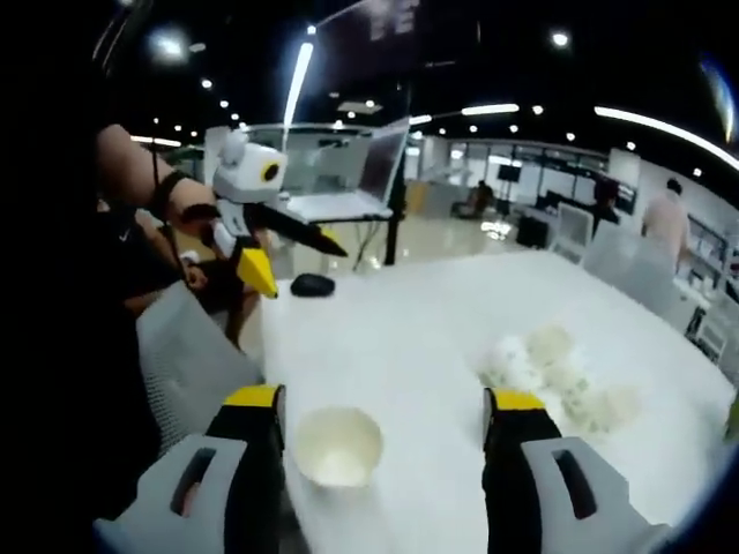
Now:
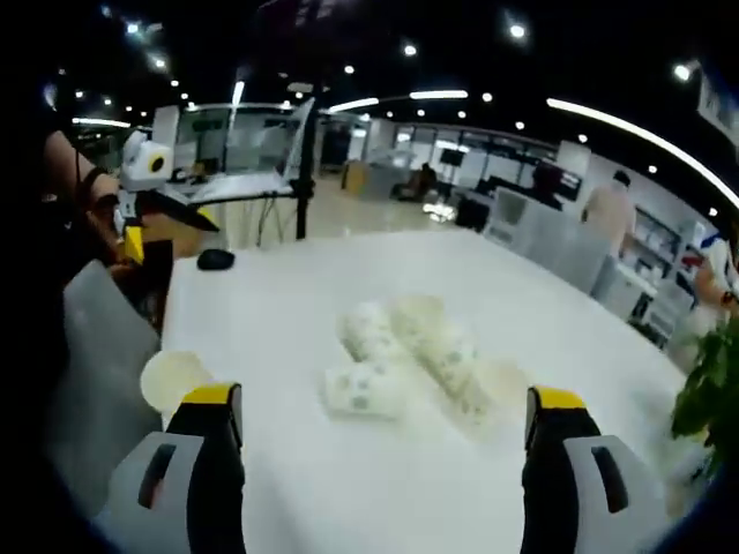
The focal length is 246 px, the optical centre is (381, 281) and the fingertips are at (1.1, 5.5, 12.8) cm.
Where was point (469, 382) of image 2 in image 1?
[598, 406]
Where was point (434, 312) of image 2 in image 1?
[564, 342]
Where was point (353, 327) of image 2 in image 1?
[499, 361]
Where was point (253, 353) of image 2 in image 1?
[387, 392]
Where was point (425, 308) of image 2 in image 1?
[557, 339]
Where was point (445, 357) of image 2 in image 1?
[574, 385]
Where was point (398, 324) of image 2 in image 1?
[538, 356]
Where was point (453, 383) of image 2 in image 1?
[579, 408]
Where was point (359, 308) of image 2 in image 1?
[503, 343]
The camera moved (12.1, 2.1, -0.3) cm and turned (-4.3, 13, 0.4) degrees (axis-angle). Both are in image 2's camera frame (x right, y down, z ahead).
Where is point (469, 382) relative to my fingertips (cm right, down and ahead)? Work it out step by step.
In image 1: (598, 406)
Lens distortion: too large to triangulate
Estimated depth ≈ 25.1 cm
Right of the camera ≈ 10.1 cm
Down from the camera ≈ 11.6 cm
From the fingertips = (right, down, depth) − fingertips = (10.1, 11.6, 25.1) − (1.1, 5.5, 12.8) = (9.0, 6.1, 12.3) cm
Between the fingers? no
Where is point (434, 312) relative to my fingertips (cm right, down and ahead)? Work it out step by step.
In image 1: (564, 342)
Lens distortion: too large to triangulate
Estimated depth ≈ 32.8 cm
Right of the camera ≈ 7.3 cm
Down from the camera ≈ 4.2 cm
From the fingertips = (right, down, depth) − fingertips = (7.3, 4.2, 32.8) − (1.1, 5.5, 12.8) = (6.2, -1.3, 20.0) cm
Between the fingers? no
